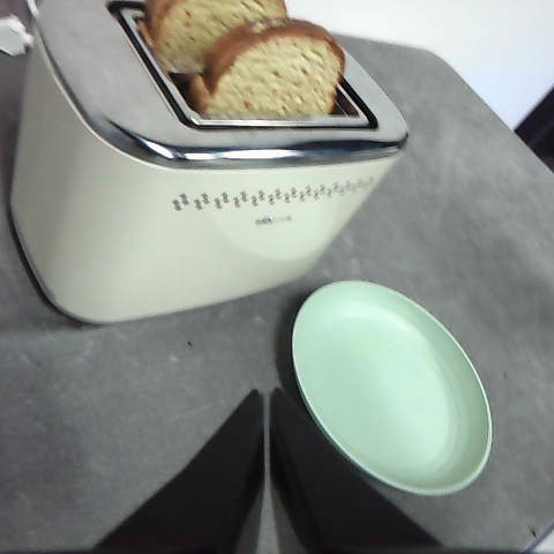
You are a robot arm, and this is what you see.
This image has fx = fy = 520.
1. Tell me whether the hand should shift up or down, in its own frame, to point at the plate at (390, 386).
Down.
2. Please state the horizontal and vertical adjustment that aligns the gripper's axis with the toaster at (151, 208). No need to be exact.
Left: 65 mm and up: 5 mm.
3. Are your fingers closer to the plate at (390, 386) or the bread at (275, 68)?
The bread.
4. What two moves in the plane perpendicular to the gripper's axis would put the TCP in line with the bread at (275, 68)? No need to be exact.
Right: 4 mm and up: 78 mm.
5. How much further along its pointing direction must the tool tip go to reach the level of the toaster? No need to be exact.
180 mm.
